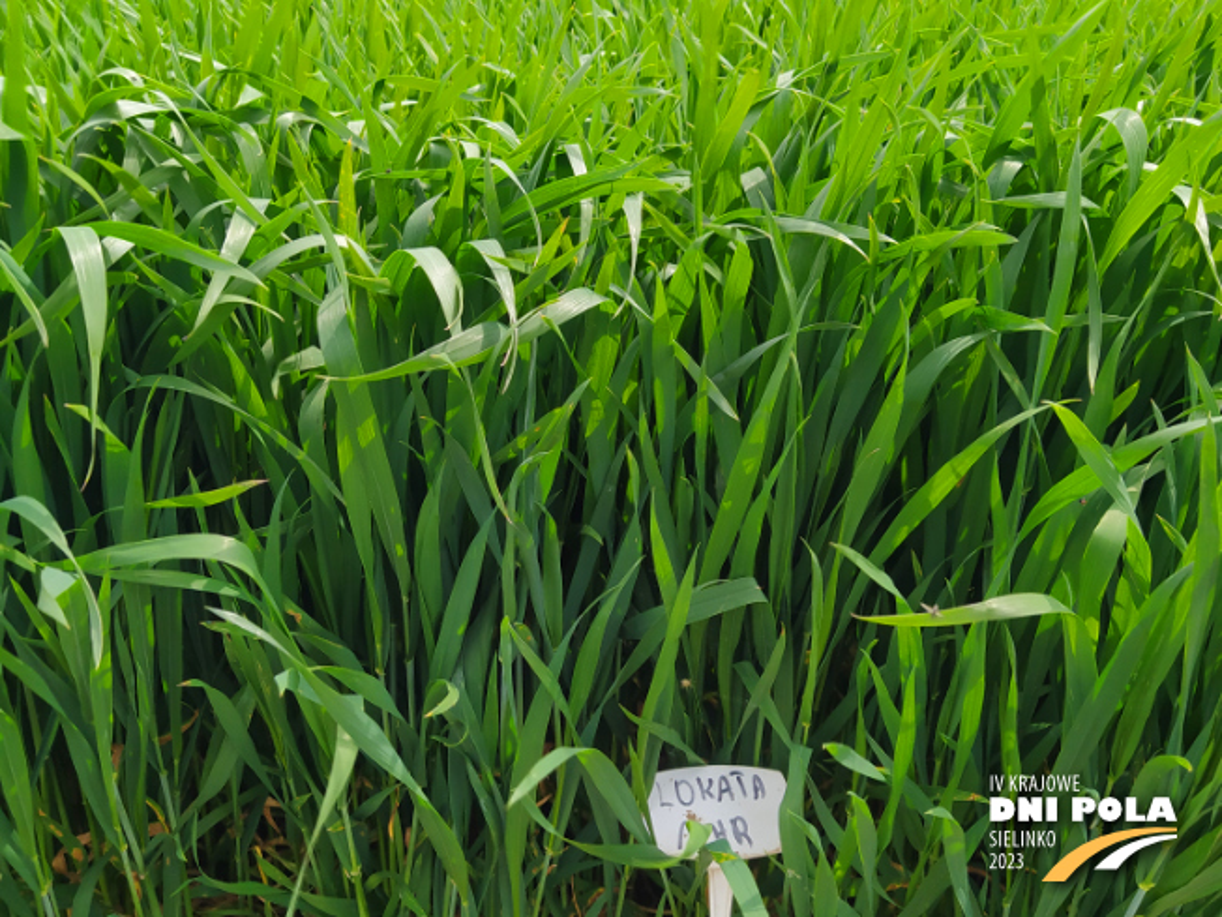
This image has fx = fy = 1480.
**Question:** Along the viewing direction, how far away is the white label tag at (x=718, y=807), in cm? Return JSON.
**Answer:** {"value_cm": 113.9}

